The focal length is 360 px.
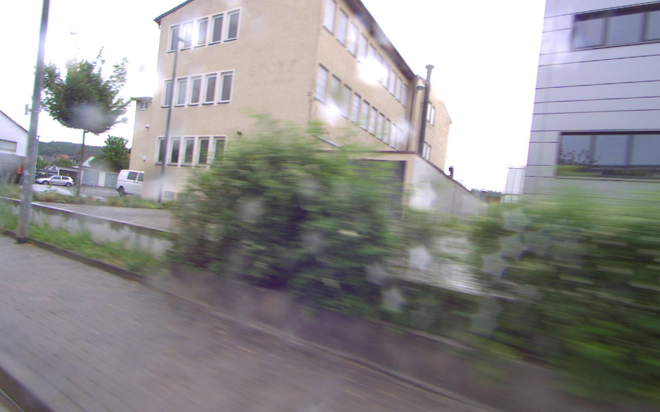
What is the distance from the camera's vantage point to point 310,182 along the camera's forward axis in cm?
370

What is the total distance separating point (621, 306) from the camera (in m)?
2.27

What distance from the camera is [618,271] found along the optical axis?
2320 mm

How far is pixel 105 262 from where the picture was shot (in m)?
5.84

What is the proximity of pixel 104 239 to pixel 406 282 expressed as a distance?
241 inches

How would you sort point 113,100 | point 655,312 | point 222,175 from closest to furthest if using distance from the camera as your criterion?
point 655,312
point 222,175
point 113,100

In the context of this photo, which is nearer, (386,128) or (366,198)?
(386,128)

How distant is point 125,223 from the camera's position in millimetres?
7808

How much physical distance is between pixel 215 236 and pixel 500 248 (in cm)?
311

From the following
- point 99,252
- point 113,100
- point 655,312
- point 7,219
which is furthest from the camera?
point 113,100

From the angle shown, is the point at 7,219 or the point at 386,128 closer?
the point at 386,128

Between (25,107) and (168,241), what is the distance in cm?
498

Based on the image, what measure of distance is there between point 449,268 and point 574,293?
0.85m

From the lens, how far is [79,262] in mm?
6056

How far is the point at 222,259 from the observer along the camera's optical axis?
4.49 metres

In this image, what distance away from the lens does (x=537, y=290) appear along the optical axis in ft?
8.40

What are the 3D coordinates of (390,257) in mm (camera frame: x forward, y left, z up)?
(3733, -638, -518)

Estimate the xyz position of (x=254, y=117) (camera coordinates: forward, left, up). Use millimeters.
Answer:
(3937, 819, 924)

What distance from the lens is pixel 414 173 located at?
13913mm

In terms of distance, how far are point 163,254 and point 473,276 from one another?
4.97 meters

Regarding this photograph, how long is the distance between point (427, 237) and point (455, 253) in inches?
12.0

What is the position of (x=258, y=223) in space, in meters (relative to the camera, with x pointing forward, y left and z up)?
(3.91, 0.78, -0.18)

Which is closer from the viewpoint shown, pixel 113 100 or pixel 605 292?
pixel 605 292
